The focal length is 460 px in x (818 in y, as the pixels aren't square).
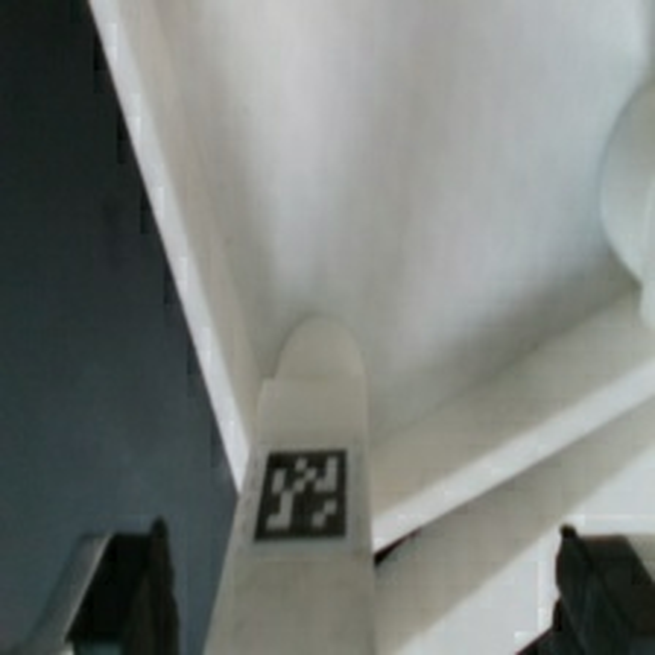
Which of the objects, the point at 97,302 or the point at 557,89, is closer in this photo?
the point at 557,89

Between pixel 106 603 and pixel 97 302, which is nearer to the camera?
pixel 106 603

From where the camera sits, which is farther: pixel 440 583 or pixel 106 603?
pixel 440 583

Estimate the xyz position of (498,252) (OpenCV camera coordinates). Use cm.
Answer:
(5.5, -1.3, 15.2)

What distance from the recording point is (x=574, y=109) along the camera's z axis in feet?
0.466

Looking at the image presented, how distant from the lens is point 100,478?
0.179 m

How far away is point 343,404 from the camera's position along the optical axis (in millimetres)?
122

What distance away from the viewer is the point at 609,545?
0.077 meters

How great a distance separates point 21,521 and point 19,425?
2.5 cm

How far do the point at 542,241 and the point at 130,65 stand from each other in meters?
0.126

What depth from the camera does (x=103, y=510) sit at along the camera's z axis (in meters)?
0.182

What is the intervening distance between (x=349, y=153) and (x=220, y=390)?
57 millimetres

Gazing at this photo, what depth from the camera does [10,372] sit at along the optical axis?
0.171 m

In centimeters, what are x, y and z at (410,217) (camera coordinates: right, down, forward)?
(2.6, -1.9, 15.0)

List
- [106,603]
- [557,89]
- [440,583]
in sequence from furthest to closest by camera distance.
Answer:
[440,583], [557,89], [106,603]

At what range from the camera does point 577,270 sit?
0.152 metres

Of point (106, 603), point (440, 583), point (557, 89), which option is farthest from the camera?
point (440, 583)

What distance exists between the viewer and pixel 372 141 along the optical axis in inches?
5.72

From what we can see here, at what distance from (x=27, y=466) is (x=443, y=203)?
0.541 feet

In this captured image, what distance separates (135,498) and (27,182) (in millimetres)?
74

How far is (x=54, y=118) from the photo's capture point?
151 mm

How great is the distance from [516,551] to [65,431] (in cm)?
16.3

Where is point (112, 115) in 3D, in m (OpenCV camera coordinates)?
(-0.071, -0.037, 0.149)
